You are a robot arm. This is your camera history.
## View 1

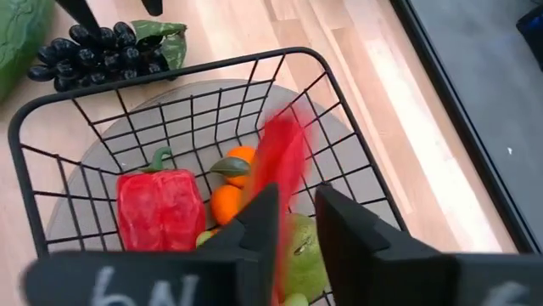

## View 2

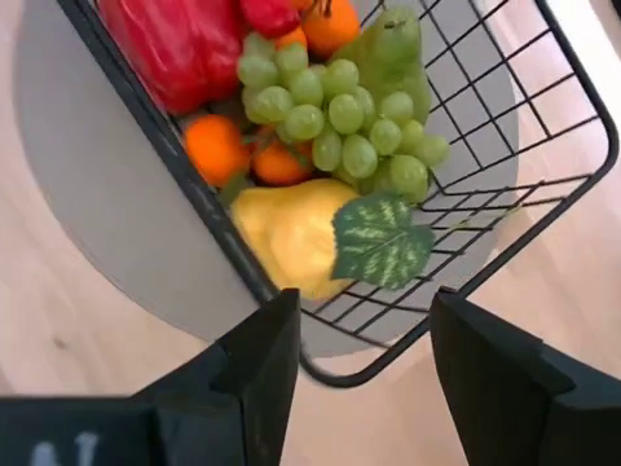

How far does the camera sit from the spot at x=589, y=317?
36.3 cm
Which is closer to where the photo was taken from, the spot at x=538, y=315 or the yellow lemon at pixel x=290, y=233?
The yellow lemon at pixel x=290, y=233
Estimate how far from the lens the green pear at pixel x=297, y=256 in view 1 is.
21.6 cm
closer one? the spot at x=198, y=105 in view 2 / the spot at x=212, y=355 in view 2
The spot at x=212, y=355 in view 2
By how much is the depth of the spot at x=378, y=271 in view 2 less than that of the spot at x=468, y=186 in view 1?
19.7 cm
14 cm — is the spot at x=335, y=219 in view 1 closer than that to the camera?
Yes
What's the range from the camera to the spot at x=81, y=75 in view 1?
26.2 cm
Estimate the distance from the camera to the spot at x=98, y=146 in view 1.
27.6 cm
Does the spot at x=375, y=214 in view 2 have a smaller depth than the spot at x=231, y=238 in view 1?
No
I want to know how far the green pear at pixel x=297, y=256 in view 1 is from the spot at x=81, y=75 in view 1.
26.1 cm
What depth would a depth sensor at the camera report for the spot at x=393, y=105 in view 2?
22.1 cm
